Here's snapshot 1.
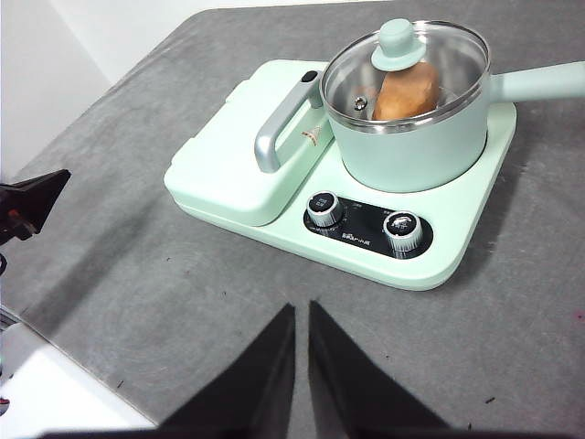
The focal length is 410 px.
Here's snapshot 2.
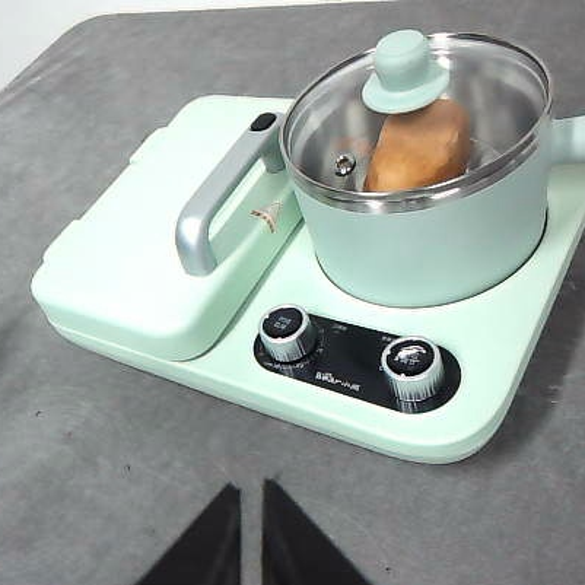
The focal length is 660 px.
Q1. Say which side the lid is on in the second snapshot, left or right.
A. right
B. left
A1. A. right

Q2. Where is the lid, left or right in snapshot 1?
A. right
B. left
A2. A. right

